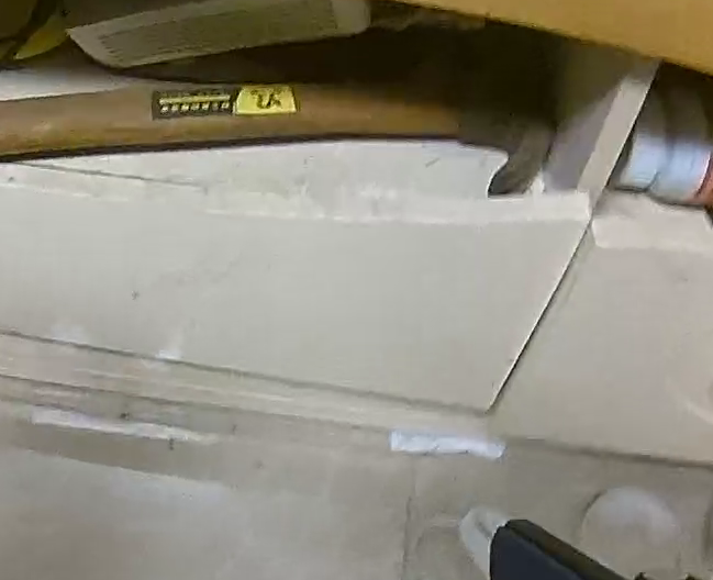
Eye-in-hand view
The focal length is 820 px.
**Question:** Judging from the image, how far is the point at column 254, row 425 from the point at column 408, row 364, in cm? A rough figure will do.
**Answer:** 12 centimeters

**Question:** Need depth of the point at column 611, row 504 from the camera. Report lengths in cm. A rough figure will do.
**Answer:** 52 centimeters

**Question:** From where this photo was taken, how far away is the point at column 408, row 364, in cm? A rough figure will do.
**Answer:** 48 centimeters

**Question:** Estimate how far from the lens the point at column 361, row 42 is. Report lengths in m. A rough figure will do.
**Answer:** 0.41 meters

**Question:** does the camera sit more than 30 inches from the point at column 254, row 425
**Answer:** no

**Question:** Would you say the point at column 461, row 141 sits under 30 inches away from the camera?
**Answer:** yes

